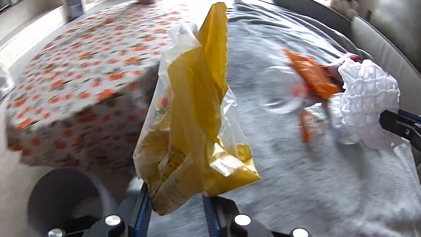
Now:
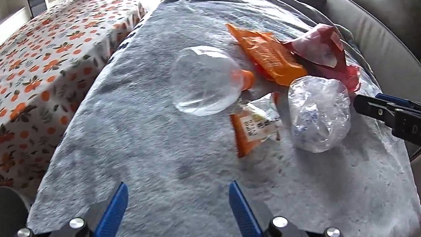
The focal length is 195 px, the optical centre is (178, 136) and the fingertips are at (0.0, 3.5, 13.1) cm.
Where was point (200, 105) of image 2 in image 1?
[275, 107]
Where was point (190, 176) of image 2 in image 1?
[279, 150]
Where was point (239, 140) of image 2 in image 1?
[305, 130]
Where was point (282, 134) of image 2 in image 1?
[326, 131]
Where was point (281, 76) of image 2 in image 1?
[324, 92]
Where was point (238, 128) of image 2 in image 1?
[304, 123]
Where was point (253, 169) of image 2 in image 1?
[312, 150]
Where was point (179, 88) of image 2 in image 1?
[259, 93]
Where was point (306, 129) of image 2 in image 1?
[342, 128]
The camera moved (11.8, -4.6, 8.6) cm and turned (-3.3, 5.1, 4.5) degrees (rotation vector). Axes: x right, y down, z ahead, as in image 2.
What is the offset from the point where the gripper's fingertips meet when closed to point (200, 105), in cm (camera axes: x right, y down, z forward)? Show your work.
Same point in image 1: (275, 107)
Lens distortion: too large to triangulate
Estimated depth ≈ 25.7 cm
Right of the camera = (x − centre x) × depth / focal length = (200 − 178) × 25.7 / 195 = 2.9 cm
Down from the camera = (y − centre y) × depth / focal length = (105 − 136) × 25.7 / 195 = -4.1 cm
Offset = (right, down, depth) − fingertips = (2.9, -4.1, 25.7) − (0.0, 3.5, 13.1) = (2.9, -7.6, 12.6) cm
If I closed now, would that point be between the fingertips? no
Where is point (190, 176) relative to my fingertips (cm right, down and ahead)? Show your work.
Same point in image 1: (279, 150)
Lens distortion: too large to triangulate
Estimated depth ≈ 19.8 cm
Right of the camera ≈ 1.3 cm
Down from the camera ≈ 4.2 cm
Offset = (right, down, depth) − fingertips = (1.3, 4.2, 19.8) − (0.0, 3.5, 13.1) = (1.3, 0.7, 6.7) cm
If I closed now, would that point be between the fingertips? no
